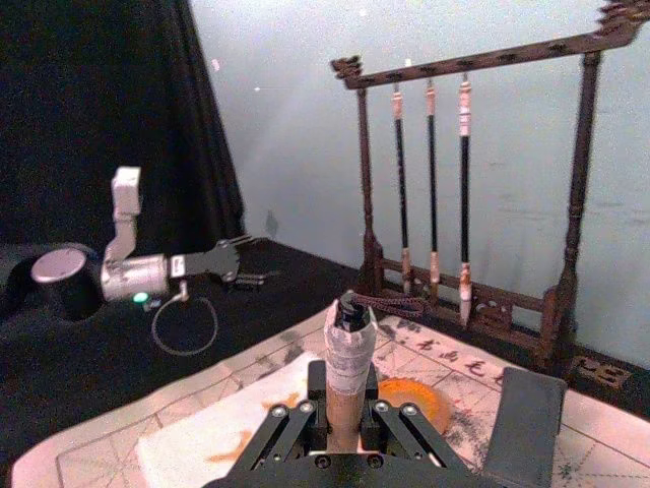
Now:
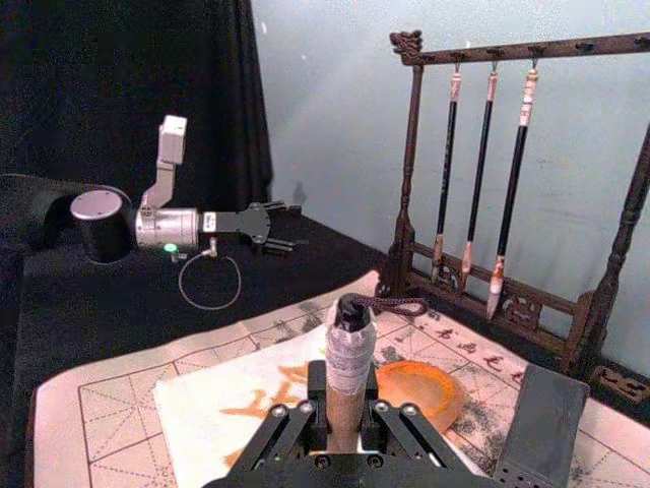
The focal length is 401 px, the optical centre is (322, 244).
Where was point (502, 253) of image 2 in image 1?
[466, 259]
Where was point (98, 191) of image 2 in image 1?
[59, 251]
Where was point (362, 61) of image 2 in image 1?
[311, 89]
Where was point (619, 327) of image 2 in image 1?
[588, 315]
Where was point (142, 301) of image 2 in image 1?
[118, 355]
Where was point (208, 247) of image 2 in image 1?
[179, 291]
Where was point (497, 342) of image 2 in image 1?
[476, 346]
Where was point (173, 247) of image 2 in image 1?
[143, 296]
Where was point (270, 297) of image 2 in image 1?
[249, 332]
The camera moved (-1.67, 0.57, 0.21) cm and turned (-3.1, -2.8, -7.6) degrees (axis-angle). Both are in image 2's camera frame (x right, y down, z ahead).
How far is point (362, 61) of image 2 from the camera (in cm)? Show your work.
Match in image 1: (311, 89)
Lens distortion: small
Corrected for the turn = (311, 89) rotated by (3.1, 2.8, 7.6) degrees = (353, 65)
Disparity in x = 353 - 362 = -9 px, too small to triangulate
Estimated depth: about 73.9 cm
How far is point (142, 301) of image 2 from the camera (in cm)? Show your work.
Match in image 1: (118, 355)
Lens distortion: small
Corrected for the turn = (118, 355) rotated by (3.1, 2.8, 7.6) degrees = (133, 304)
Disparity in x = 133 - 142 = -9 px, too small to triangulate
Estimated depth: about 63.3 cm
